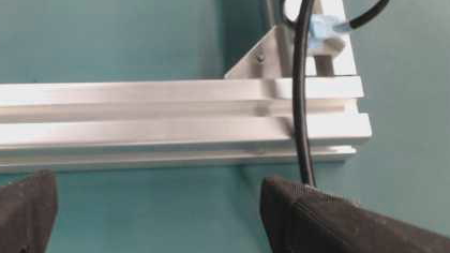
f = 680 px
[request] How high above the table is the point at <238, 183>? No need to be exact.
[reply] 0.00 m.
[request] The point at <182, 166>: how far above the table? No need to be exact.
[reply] 0.00 m.
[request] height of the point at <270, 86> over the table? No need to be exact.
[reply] 0.03 m.
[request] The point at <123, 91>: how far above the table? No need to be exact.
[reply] 0.03 m.
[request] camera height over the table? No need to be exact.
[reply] 0.29 m.
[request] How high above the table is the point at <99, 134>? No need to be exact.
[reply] 0.03 m.
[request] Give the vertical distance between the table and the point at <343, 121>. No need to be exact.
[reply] 0.03 m.
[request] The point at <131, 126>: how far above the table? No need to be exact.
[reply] 0.03 m.
